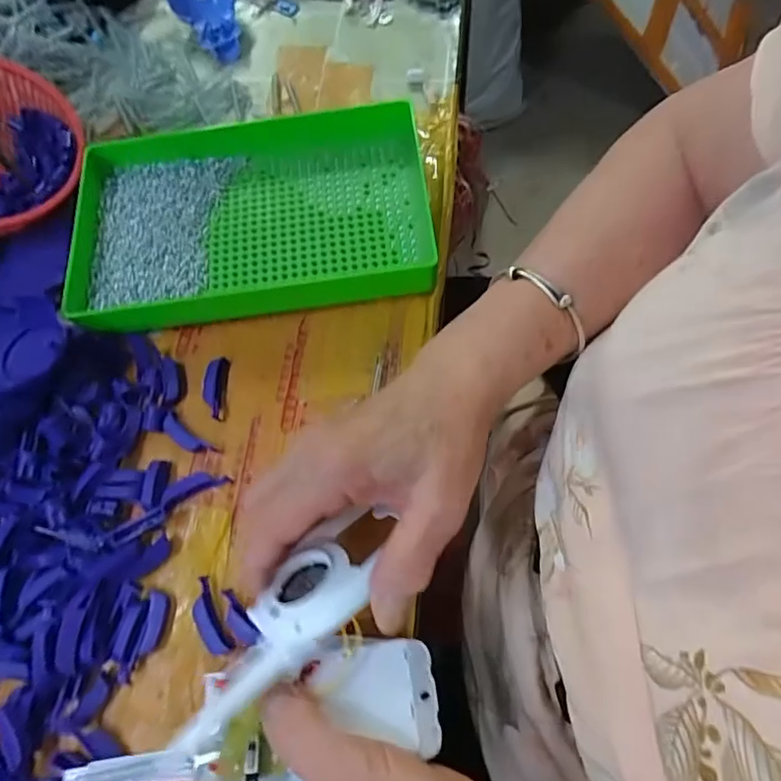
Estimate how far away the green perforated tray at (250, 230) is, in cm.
37.6
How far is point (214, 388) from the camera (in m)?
0.35
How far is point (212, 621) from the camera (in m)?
0.29
